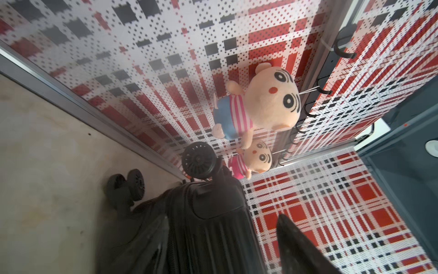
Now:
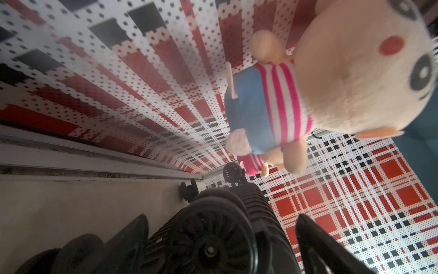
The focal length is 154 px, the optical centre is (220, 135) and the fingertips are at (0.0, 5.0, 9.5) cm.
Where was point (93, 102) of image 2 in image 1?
[144, 109]
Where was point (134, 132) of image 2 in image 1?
[158, 132]
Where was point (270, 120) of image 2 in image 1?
[232, 120]
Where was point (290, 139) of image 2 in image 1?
[243, 130]
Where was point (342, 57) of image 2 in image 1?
[257, 93]
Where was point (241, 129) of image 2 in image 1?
[219, 123]
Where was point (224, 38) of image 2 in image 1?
[215, 82]
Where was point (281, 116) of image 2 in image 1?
[237, 118]
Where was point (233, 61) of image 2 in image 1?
[220, 93]
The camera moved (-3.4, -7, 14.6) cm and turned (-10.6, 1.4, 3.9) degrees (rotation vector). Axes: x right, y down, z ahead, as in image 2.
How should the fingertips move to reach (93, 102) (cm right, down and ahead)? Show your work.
In image 1: (144, 109)
Lens distortion: small
With the camera's turn undone = (144, 109) rotated by (10.6, -1.4, -3.9) degrees = (133, 84)
Disparity in x = 133 - 93 = 40 px
Pixels from centre = 133 - 220 = -87 px
Depth = (focal length * move right - pixels from centre * move ahead) / disparity = (154 * (-3.4) - (-87) * 14.6) / 40 = (-523.6 - (-1270.2)) / 40 = 746.6 / 40 = 18.7 cm
Right of the camera: about -15.6 cm
Down from the camera: about -3.7 cm
Offset = (right, down, depth) - fingertips = (-15.6, -3.7, 18.7) - (0.0, 5.0, 9.5) = (-15.6, -8.7, 9.2) cm
Would closing now pinch that exact spot? no
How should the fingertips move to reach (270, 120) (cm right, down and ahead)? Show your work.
In image 1: (232, 120)
Lens distortion: small
With the camera's turn undone = (232, 120) rotated by (10.6, -1.4, -3.9) degrees = (227, 90)
Disparity in x = 227 - 270 = -43 px
Pixels from centre = 227 - 220 = 7 px
Depth = (focal length * move right - pixels from centre * move ahead) / disparity = (154 * (-3.4) - 7 * 14.6) / (-43) = (-523.6 - 102.2) / (-43) = -625.8 / (-43) = 14.6 cm
Right of the camera = (x - centre x) * depth / focal length = (270 - 220) * 14.6 / 154 = 4.7 cm
Down from the camera = (y - centre y) * depth / focal length = (120 - 135) * 14.6 / 154 = -1.4 cm
Offset = (right, down, depth) - fingertips = (4.7, -1.4, 14.6) - (0.0, 5.0, 9.5) = (4.7, -6.4, 5.1) cm
Would closing now pinch that exact spot? no
